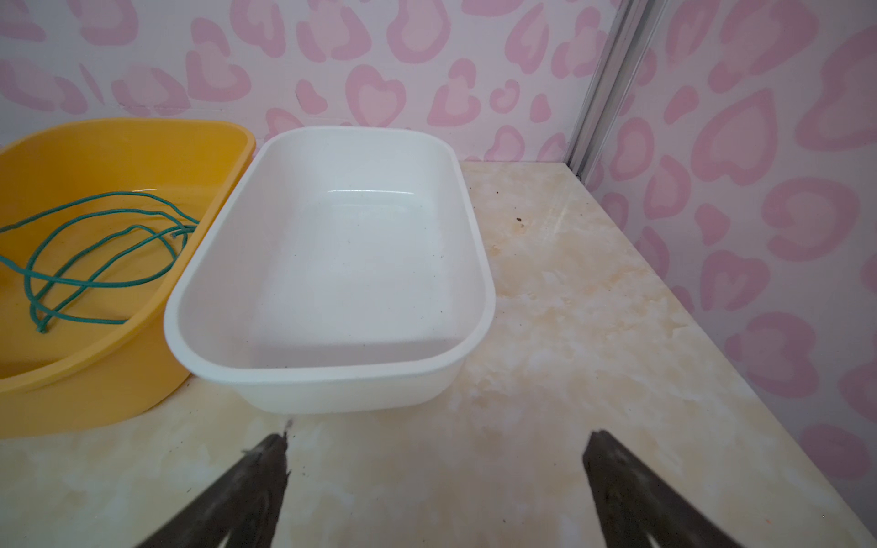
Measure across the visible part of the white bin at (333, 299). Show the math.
Actual size ≈ 16.1 cm
Edges: (185, 270), (488, 270)
Apparent size = 488 - 185 = 303 px
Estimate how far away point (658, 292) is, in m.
0.276
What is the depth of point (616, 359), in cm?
22.5
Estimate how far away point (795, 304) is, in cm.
24.2
